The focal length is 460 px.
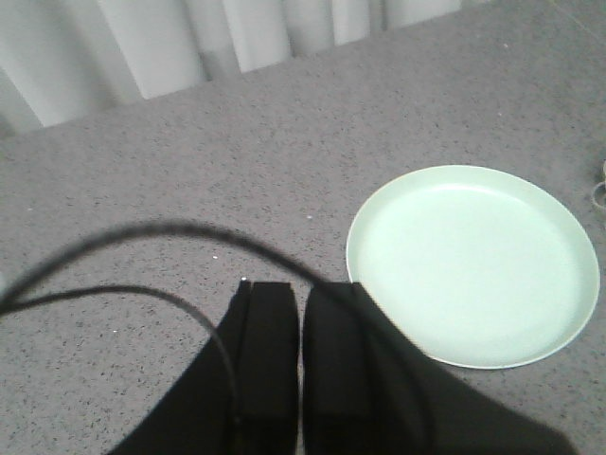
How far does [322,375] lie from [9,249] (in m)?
0.488

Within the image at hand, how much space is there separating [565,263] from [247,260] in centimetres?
25.9

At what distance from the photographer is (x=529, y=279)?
35.9cm

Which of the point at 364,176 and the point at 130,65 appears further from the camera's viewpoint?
the point at 130,65

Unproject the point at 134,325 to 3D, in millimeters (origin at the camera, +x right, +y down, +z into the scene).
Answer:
(-141, 100, 391)

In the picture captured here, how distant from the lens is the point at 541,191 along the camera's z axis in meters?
0.387

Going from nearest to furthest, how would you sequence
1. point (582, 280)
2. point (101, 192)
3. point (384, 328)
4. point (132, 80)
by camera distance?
point (384, 328)
point (582, 280)
point (101, 192)
point (132, 80)

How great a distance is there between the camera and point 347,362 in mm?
89

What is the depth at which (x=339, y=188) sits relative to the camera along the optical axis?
45.4 centimetres

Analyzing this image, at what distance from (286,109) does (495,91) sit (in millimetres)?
232

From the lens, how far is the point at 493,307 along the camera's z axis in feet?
1.149

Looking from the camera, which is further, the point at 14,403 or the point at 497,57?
the point at 497,57

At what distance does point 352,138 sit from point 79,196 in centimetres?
30.2

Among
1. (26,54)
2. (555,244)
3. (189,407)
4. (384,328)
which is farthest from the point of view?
(26,54)

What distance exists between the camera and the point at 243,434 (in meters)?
0.073

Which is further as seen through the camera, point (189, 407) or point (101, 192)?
point (101, 192)

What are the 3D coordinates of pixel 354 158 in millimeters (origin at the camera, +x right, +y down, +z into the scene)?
(52, -49, 476)

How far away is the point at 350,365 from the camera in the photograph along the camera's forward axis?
0.088 metres

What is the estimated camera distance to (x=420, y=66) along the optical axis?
0.557 m

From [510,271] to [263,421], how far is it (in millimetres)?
339

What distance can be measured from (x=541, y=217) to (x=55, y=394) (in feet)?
1.355

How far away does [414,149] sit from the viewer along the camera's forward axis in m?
0.472

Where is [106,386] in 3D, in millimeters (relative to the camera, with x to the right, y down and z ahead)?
(-152, 139, 362)
